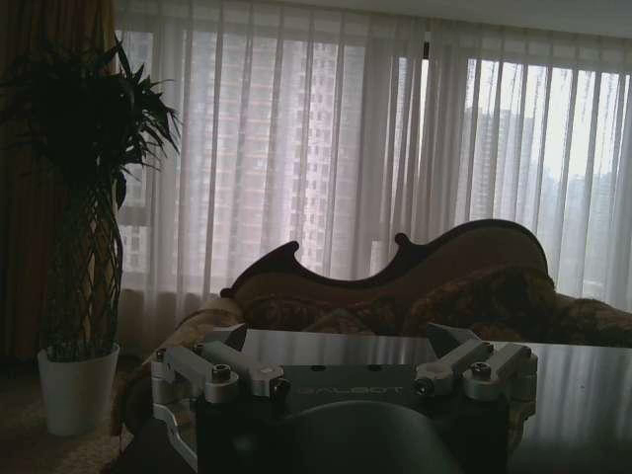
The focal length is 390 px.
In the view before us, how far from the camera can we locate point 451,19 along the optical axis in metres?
2.372

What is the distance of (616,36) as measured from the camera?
2406 mm

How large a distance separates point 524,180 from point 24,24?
3200mm

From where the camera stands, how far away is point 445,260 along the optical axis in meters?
1.963

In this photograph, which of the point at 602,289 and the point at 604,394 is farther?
the point at 602,289

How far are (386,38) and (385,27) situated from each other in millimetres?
68

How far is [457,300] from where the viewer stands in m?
1.749

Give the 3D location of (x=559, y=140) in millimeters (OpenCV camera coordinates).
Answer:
(1661, -696, 2645)

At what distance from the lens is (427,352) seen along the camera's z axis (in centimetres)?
66.6

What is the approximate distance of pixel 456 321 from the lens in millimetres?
1700

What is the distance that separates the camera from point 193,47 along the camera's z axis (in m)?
2.419

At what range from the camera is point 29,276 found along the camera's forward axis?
2.254 m

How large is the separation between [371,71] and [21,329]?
2653 millimetres

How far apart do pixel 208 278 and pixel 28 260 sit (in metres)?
1.027

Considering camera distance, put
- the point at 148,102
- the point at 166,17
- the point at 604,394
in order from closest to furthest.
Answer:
1. the point at 604,394
2. the point at 148,102
3. the point at 166,17

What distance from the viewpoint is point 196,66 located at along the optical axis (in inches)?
95.58

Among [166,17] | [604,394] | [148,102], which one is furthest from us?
[166,17]

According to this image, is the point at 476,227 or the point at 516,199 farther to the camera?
the point at 516,199

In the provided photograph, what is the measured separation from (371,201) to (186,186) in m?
1.197

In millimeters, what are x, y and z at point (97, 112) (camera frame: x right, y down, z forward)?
(-925, -549, 1627)

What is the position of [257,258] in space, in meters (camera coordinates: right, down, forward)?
(-0.383, 0.102, 2.497)

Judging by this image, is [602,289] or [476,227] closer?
[476,227]

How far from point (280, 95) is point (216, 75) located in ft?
1.363
